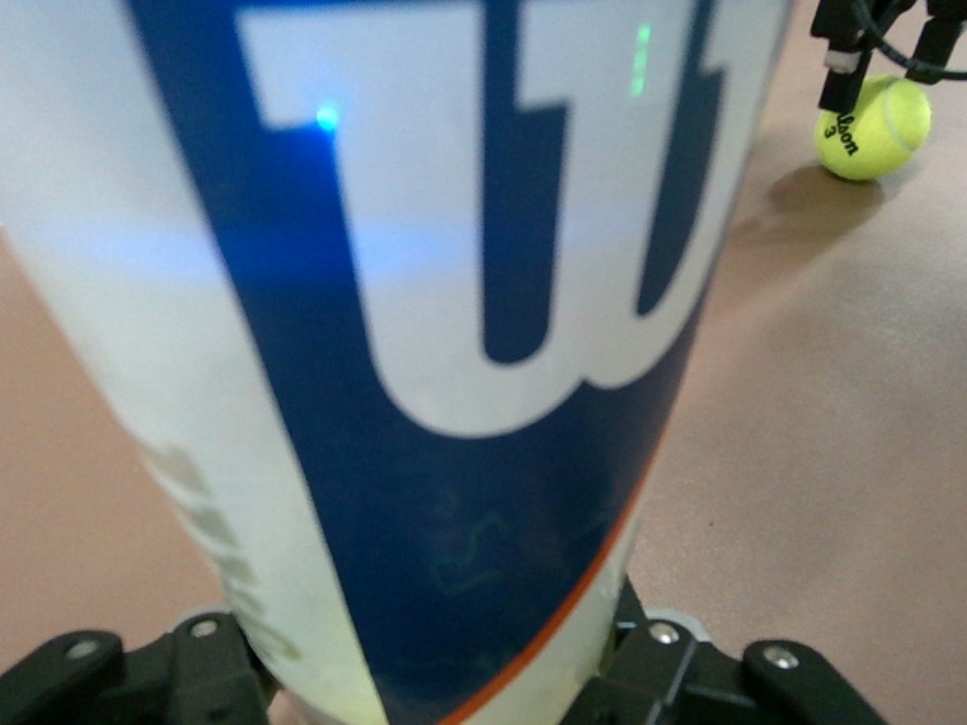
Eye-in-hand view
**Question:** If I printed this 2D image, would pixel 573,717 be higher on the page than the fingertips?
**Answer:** nope

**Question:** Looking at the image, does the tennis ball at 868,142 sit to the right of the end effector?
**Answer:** yep

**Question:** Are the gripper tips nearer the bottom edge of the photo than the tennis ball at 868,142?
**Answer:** yep

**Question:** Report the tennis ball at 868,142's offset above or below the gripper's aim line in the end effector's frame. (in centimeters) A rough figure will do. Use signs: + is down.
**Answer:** -20

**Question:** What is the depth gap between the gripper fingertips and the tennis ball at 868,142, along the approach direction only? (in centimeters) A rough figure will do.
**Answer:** 26

